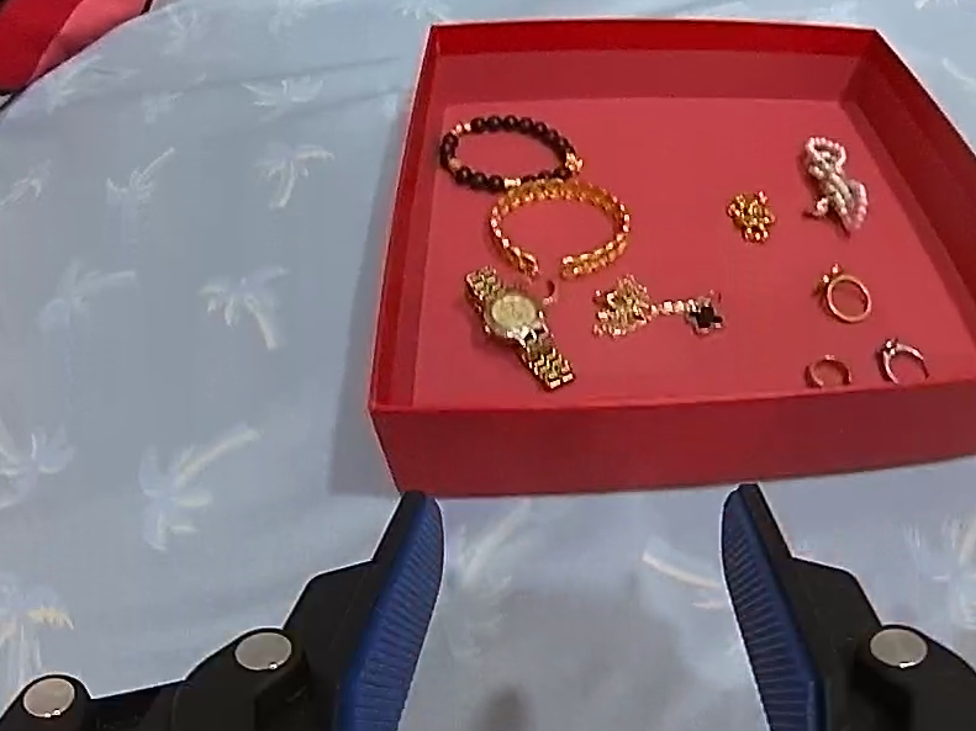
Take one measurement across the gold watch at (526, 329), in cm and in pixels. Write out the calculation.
Actual size ≈ 5.4 cm
Opposite edges: (468, 276), (573, 373)
Apparent size = √((573 − 468)² + (373 − 276)²) = 143 px
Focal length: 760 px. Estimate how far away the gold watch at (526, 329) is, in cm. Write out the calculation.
Depth = focal length × actual size ÷ apparent size = 760 × 5.4 ÷ 143 = 28.7 cm
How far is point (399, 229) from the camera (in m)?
0.260
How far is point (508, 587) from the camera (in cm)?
21.5
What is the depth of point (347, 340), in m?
0.280
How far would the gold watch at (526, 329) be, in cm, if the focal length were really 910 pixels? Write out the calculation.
Depth = focal length × actual size ÷ apparent size = 910 × 5.4 ÷ 143 = 34.4 cm
